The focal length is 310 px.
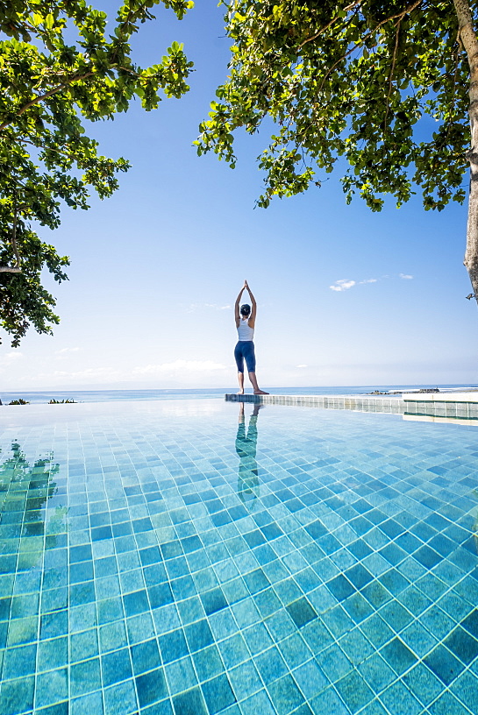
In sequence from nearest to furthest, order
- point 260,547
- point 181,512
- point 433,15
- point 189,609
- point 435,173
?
point 189,609 → point 260,547 → point 181,512 → point 433,15 → point 435,173

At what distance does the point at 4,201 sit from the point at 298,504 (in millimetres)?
16525

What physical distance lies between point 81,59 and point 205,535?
10.2m

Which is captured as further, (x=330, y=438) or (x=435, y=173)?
(x=435, y=173)

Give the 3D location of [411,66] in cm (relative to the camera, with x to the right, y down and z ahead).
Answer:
(369, -614, 730)

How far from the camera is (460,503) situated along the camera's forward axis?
2775 mm

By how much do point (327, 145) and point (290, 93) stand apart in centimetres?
140

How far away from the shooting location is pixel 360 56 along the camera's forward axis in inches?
305

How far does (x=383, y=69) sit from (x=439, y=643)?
9430mm

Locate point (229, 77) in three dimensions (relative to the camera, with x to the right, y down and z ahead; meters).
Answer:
(-0.19, -5.24, 6.45)

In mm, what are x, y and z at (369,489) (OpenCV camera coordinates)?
(1346, 1395, 3146)

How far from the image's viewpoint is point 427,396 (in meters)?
7.49

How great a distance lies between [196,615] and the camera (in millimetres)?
1774

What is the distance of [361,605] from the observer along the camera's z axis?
5.98 feet

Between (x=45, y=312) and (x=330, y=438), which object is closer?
(x=330, y=438)

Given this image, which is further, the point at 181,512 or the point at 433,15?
the point at 433,15

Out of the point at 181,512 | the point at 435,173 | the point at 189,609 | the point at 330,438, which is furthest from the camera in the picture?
the point at 435,173

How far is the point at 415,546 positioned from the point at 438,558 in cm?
16

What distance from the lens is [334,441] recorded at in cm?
508

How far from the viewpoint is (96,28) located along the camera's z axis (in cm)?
744

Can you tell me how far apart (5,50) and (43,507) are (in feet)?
38.7

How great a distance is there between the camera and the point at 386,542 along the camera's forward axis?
2.32 metres

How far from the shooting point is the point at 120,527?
8.39 ft
